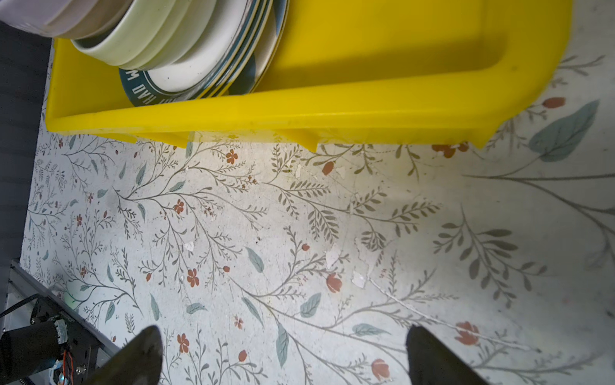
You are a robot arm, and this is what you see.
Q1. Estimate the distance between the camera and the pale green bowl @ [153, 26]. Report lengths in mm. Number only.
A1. 173

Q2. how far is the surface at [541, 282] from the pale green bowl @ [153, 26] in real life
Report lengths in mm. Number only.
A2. 274

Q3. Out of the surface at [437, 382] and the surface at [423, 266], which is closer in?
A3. surface at [437, 382]

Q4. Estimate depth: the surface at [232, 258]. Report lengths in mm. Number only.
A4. 238

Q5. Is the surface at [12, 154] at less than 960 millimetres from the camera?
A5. Yes.

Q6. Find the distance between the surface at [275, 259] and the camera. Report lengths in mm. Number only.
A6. 216

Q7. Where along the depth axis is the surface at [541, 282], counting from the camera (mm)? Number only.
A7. 144

